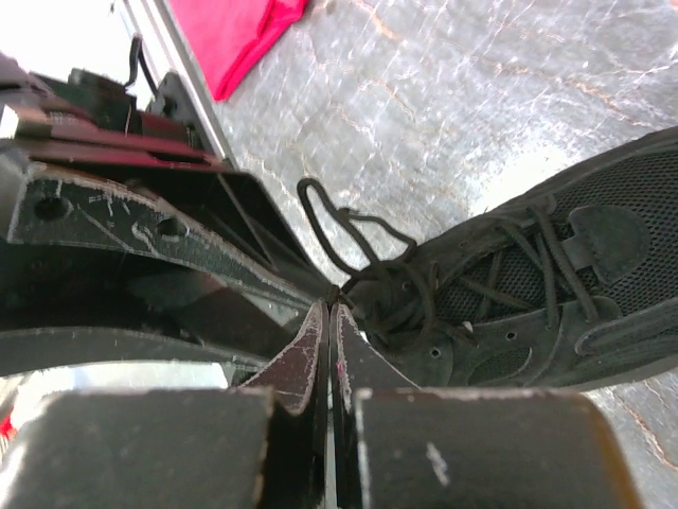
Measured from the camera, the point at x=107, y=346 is 14.7 centimeters away.
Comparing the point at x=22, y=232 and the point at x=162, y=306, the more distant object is the point at x=162, y=306.
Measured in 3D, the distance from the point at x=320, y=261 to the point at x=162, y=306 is 17.9 centimeters.
